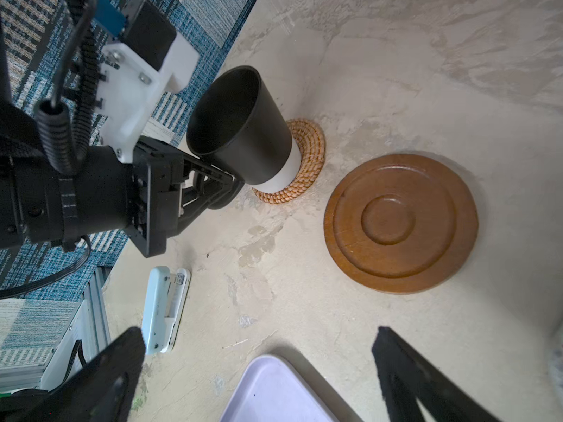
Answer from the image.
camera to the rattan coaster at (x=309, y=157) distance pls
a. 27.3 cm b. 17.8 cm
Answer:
a. 27.3 cm
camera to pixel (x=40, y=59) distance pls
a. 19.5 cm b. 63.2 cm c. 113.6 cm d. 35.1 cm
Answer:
d. 35.1 cm
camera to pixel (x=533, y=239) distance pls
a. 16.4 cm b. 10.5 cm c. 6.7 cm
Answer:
a. 16.4 cm
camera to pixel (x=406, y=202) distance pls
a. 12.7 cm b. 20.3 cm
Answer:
b. 20.3 cm
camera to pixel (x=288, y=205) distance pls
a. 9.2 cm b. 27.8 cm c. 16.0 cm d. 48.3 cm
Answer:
b. 27.8 cm
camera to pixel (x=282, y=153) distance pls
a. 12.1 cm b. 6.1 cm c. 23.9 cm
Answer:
c. 23.9 cm
